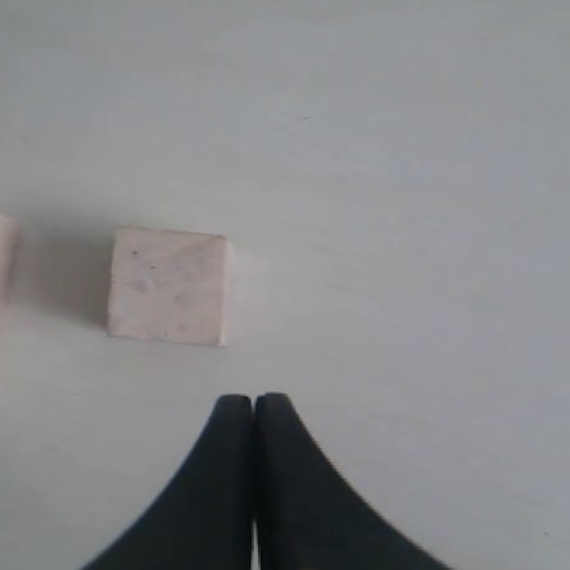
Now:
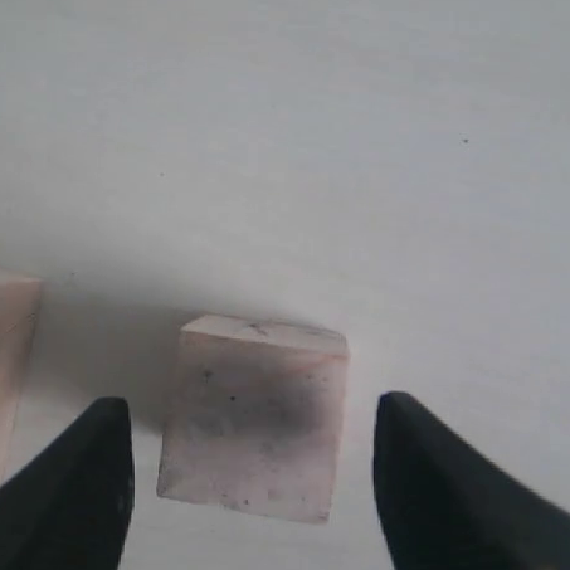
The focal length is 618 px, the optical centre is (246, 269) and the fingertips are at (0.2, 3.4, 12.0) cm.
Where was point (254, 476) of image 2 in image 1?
[169, 317]
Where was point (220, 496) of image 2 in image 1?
[148, 332]
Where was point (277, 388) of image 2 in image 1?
[181, 259]
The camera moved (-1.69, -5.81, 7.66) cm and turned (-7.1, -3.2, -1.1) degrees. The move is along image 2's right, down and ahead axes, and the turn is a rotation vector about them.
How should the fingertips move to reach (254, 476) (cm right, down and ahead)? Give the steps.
Same point in image 1: (169, 317)
Lens distortion: small
Without the rotation = (169, 317) rotated by (7.1, 3.2, 1.1) degrees = (204, 239)
Parallax in y = 239 − 476 = -237 px
Pixels from centre = 239 − 269 = -30 px
Depth = (focal length × move down − pixels from centre × move ahead) ÷ parallax = (618 × (-5.81) − (-30) × 7.66) ÷ (-237) = (-3590.58 − (-229.8)) ÷ (-237) = -3360.78 ÷ (-237) = 14.2 cm
Right of the camera = (x − centre x) × depth ÷ focal length = (254 − 246) × 14.2 ÷ 618 = 0.2 cm
Down from the camera = (y − centre y) × depth ÷ focal length = (476 − 269) × 14.2 ÷ 618 = 4.8 cm
From the fingertips = (right, down, depth) − fingertips = (0.2, 4.8, 14.2) − (0.2, 3.4, 12.0) = (0.0, 1.4, 2.2) cm
Between the fingers? no
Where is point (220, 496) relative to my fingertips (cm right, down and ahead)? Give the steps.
Same point in image 1: (148, 332)
Lens distortion: small
Without the rotation = (148, 332) rotated by (7.1, 3.2, 1.1) degrees = (183, 253)
Parallax in y = 253 − 496 = -243 px
Pixels from centre = 253 − 269 = -16 px
Depth = (focal length × move down − pixels from centre × move ahead) ÷ parallax = (618 × (-5.81) − (-16) × 7.66) ÷ (-243) = (-3590.58 − (-122.56)) ÷ (-243) = -3468.02 ÷ (-243) = 14.3 cm
Right of the camera = (x − centre x) × depth ÷ focal length = (220 − 246) × 14.3 ÷ 618 = -0.6 cm
Down from the camera = (y − centre y) × depth ÷ focal length = (496 − 269) × 14.3 ÷ 618 = 5.3 cm
From the fingertips = (right, down, depth) − fingertips = (-0.6, 5.3, 14.3) − (0.2, 3.4, 12.0) = (-0.8, 1.9, 2.3) cm
Between the fingers? no
